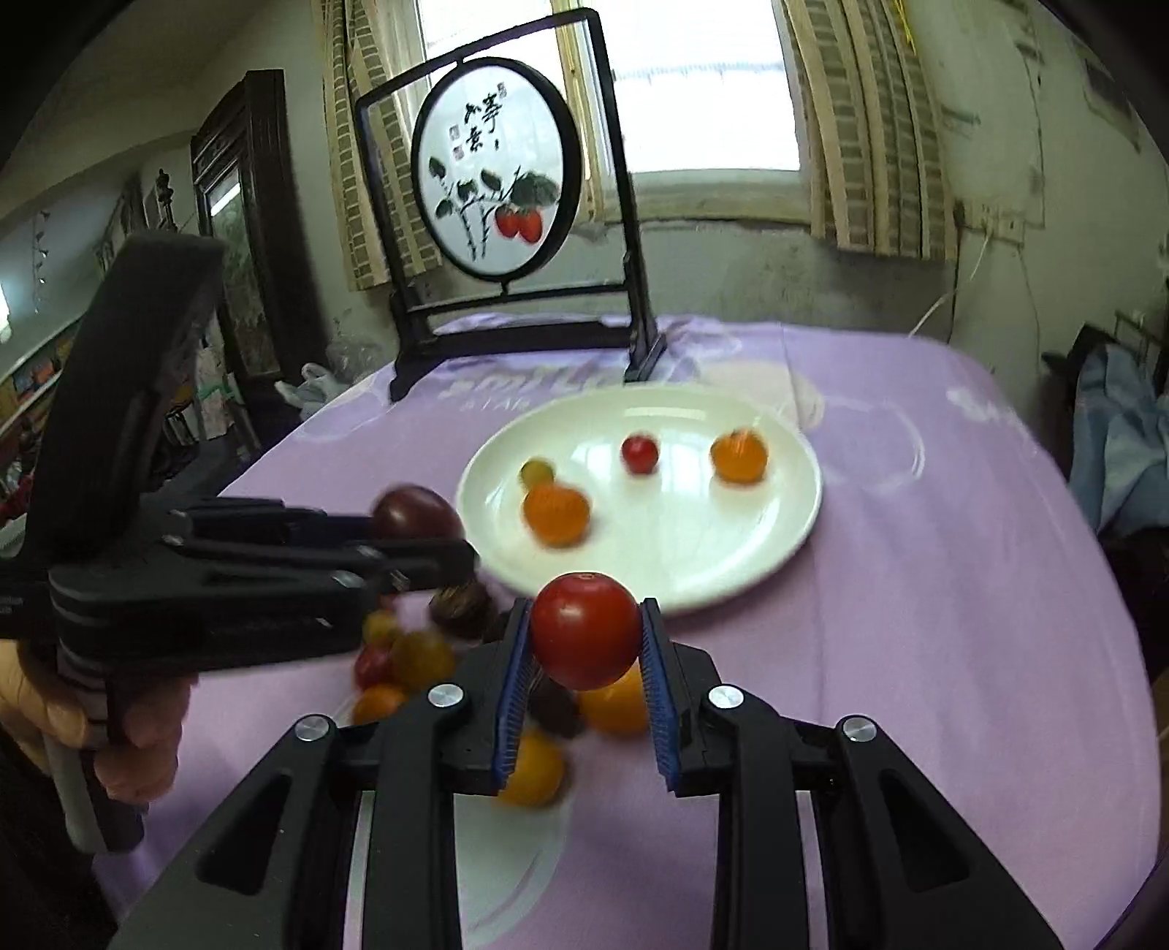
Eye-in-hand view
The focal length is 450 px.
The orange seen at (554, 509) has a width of 1.7 inches.
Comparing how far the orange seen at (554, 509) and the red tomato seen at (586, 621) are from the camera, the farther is the orange.
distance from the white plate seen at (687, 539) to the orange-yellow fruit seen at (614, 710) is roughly 5.3 inches
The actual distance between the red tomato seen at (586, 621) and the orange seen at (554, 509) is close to 6.8 inches.
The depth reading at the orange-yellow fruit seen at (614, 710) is 7.2 inches.
